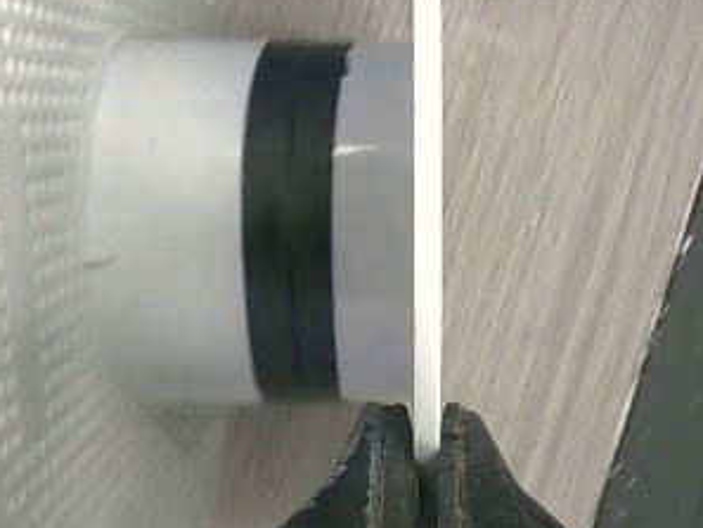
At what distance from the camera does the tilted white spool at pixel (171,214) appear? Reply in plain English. I'd estimate 17.3 cm.
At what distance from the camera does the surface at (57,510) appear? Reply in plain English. I'd estimate 15.8 cm.
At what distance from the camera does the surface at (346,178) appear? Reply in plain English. I'd estimate 17.3 cm.
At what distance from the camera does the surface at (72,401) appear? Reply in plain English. I'd estimate 16.5 cm.
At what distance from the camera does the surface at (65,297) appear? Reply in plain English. I'd estimate 16.3 cm.
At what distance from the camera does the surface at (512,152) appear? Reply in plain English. I'd estimate 33.3 cm.
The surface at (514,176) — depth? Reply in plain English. Roughly 33.3 cm.
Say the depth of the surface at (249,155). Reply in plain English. 17.4 cm, roughly.
